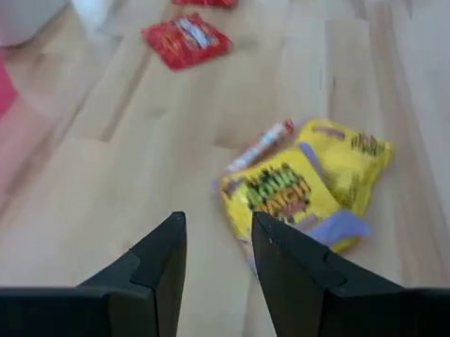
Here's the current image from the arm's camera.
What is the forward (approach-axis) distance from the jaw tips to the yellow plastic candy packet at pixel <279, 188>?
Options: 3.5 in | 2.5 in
3.5 in
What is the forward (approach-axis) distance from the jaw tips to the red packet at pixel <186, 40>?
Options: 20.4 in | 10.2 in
10.2 in
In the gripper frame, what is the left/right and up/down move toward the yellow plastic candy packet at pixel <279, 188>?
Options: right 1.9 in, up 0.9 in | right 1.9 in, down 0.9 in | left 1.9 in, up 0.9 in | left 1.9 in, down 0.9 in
right 1.9 in, down 0.9 in
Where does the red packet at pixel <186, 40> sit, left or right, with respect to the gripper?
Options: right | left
left
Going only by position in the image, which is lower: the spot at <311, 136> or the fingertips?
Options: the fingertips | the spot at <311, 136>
the fingertips
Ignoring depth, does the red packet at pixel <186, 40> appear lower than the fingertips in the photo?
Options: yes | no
no
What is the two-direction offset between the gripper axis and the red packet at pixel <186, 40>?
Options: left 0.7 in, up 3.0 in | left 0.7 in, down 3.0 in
left 0.7 in, up 3.0 in
